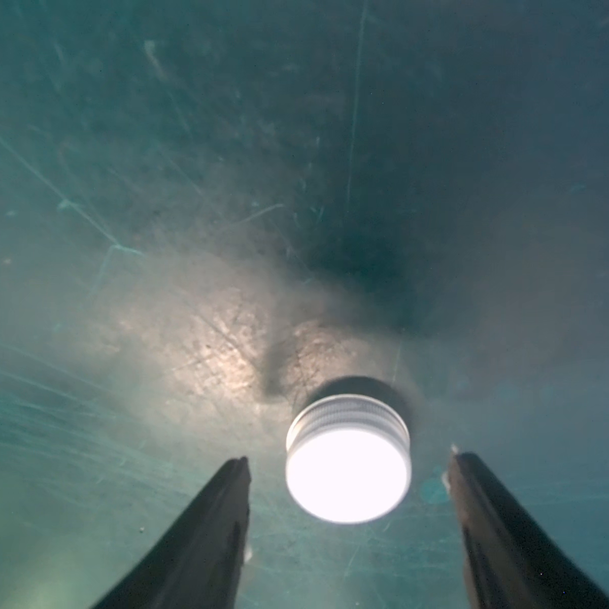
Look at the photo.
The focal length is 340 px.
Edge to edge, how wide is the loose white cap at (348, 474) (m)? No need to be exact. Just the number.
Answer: 0.04
